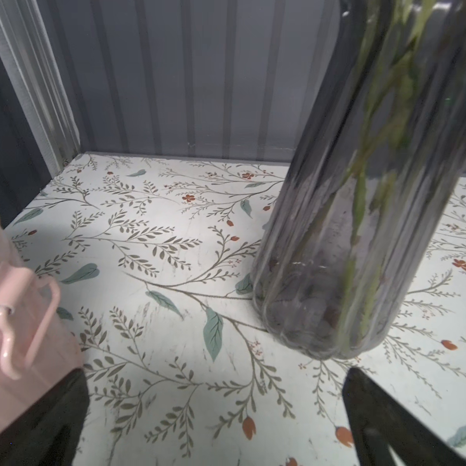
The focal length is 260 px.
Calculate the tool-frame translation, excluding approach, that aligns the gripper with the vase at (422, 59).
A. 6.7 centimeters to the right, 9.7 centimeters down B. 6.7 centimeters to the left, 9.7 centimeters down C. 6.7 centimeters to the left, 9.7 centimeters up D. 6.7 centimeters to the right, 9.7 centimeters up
D

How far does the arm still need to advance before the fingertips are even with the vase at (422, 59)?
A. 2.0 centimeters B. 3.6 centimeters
B

